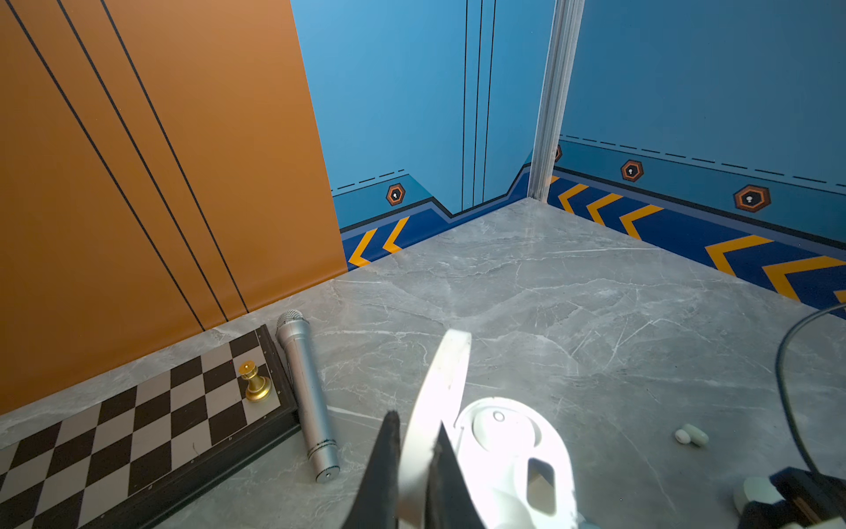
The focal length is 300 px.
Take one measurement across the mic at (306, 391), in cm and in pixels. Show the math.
Physical size ~ 22.6 cm
Edge pixels: (288, 310), (327, 481)
Size in pixels = sqrt((327 - 288)**2 + (481 - 310)**2) = 175 px
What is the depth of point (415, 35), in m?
0.520
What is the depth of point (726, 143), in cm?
52.7
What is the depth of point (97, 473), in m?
0.297
